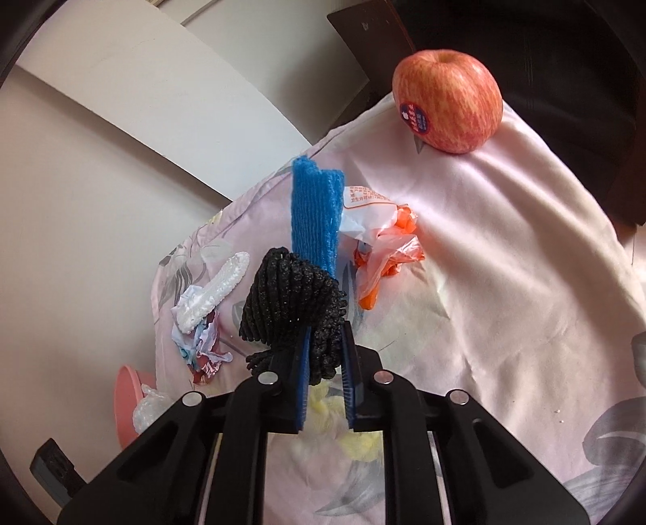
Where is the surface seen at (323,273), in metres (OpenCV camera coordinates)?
(-0.001, 0.003, 0.120)

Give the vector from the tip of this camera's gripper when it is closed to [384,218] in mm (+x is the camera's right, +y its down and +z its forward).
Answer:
(32, -63, 5)

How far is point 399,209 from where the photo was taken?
13.5 centimetres

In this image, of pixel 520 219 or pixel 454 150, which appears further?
pixel 454 150

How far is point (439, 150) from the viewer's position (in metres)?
0.159

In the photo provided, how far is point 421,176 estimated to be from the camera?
0.546 ft

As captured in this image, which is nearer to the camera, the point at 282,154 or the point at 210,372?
the point at 210,372

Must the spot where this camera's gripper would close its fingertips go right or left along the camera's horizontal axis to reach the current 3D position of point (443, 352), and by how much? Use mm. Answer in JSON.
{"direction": "right", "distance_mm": 66}

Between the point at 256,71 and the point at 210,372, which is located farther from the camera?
the point at 256,71

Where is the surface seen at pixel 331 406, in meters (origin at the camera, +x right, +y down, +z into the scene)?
(0.005, 0.093, 0.148)

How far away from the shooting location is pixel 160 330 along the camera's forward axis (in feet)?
1.018

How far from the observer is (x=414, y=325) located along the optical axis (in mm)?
139

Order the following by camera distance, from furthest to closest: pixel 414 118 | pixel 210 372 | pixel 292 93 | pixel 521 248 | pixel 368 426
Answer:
pixel 292 93
pixel 210 372
pixel 414 118
pixel 521 248
pixel 368 426

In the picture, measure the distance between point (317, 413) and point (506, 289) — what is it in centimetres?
14.4

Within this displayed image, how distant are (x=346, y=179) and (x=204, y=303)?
6.76 inches

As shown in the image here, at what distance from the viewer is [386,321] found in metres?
0.150

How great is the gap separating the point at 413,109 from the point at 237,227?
0.215 metres

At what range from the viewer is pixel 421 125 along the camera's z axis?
0.457 ft

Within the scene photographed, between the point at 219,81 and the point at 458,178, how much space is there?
57.3cm

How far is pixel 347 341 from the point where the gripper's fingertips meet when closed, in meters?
0.027

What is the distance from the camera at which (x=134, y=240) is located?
54.3cm

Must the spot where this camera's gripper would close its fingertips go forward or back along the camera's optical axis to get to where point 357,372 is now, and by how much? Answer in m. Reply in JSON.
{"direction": "back", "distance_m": 0.047}

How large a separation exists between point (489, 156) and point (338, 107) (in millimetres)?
1022

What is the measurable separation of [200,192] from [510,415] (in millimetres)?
768

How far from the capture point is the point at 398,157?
0.181 meters

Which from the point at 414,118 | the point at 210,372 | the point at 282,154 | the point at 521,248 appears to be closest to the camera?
the point at 521,248

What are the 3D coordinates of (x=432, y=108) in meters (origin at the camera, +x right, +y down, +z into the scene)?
(0.067, -0.099, 0.121)
